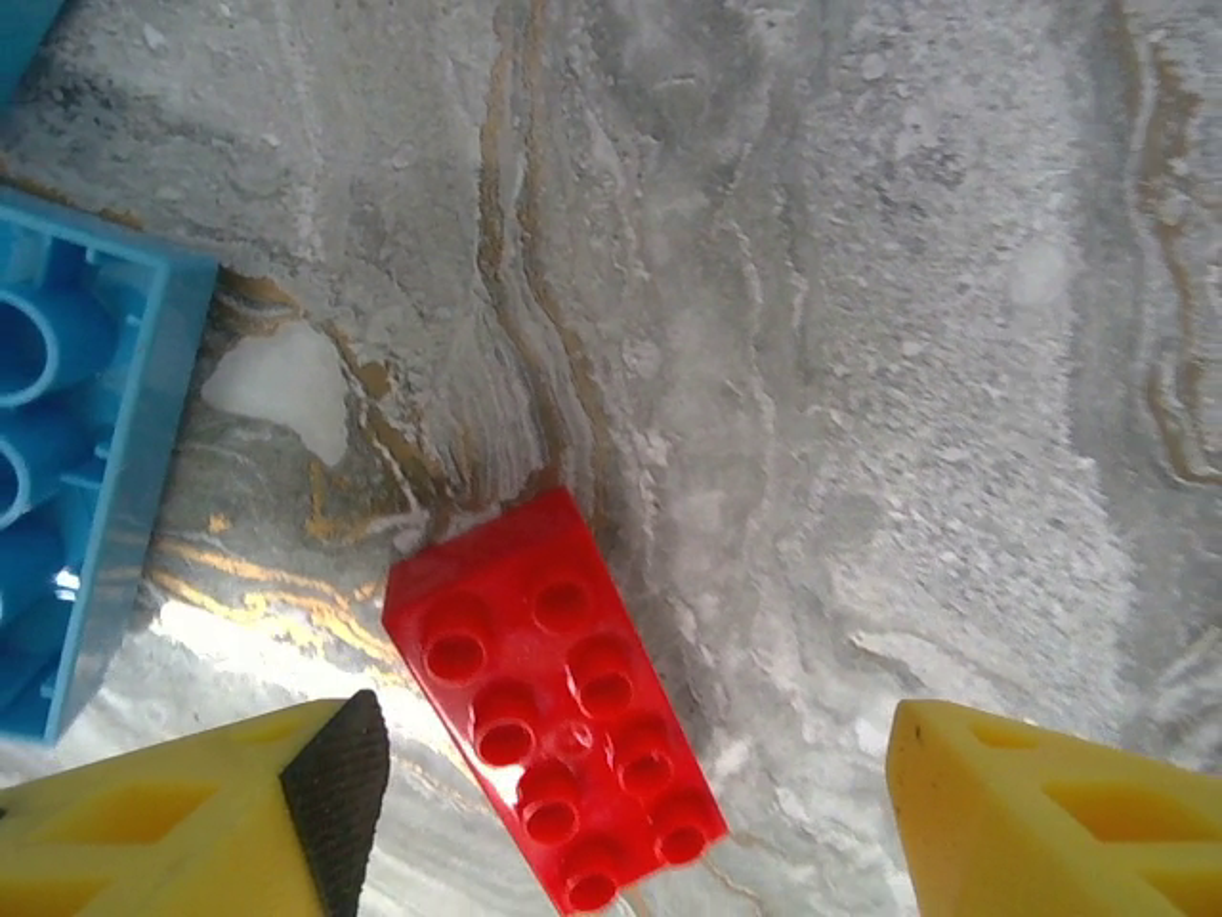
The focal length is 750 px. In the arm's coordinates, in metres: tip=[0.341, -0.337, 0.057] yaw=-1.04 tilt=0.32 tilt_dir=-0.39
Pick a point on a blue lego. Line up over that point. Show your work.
Blue lego: pixel (104, 304)
Going straight down, the gripper lands at: (599, 670)
Error right in the picture ≈ -0.059 m
Error up in the picture ≈ 0.053 m
Picture right, in the arm's axes = (cos(yaw), sin(yaw)) = (cos(-1.04), sin(-1.04)) = (0.506, -0.862)
Picture up, in the arm's axes = (-sin(yaw), cos(yaw)) = (0.862, 0.506)
Move = error right × picture right + error up × picture up = -0.059 × (0.506, -0.862) + 0.053 × (0.862, 0.506) = (0.016, 0.078) m
Target = tip + move = (0.341, -0.337) + (0.016, 0.078) = (0.357, -0.259) m
Length of the move = √(0.016² + 0.078²) = 0.080 m
Lined up before the move (within 0.02 m)? 0.080 ≥ 0.02, so no
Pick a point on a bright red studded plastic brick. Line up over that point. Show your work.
Bright red studded plastic brick: pixel (510, 629)
Going straight down, the gripper lands at: (599, 670)
Error right in the picture ≈ -0.013 m
Error up in the picture ≈ 0.008 m
Picture right, in the arm's axes = (cos(yaw), sin(yaw)) = (cos(-1.04), sin(-1.04)) = (0.506, -0.862)
Picture up, in the arm's axes = (-sin(yaw), cos(yaw)) = (0.862, 0.506)
Move = error right × picture right + error up × picture up = -0.013 × (0.506, -0.862) + 0.008 × (0.862, 0.506) = (0.000, 0.015) m
Target = tip + move = (0.341, -0.337) + (0.000, 0.015) = (0.341, -0.322) m
Length of the move = √(0.000² + 0.015²) = 0.015 m
Lined up before the move (within 0.02 m)? 0.015 < 0.02, so yes
